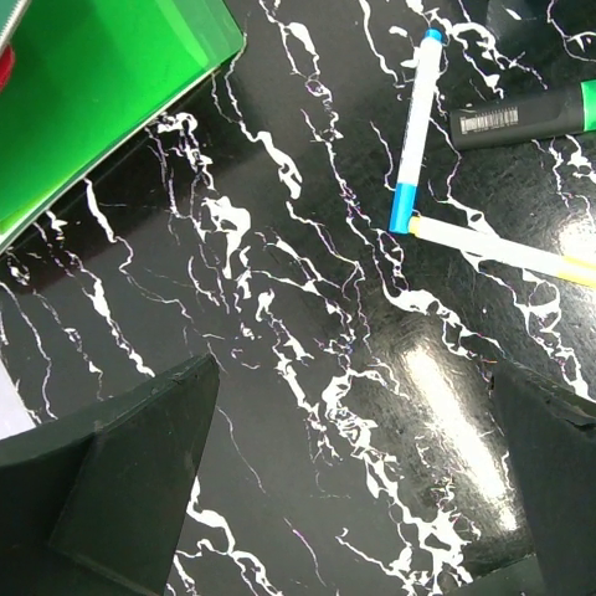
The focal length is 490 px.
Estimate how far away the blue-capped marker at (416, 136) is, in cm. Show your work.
Real size: about 12.3 cm
Opposite edges: (400, 233), (434, 30)
Apparent size = sqrt((434 - 400)^2 + (233 - 30)^2) = 206 px
Depth = focal length * real size / apparent size = 490 * 12.3 / 206 = 29.3 cm
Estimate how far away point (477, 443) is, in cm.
30.6
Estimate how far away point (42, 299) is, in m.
0.382
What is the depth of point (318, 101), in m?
0.318
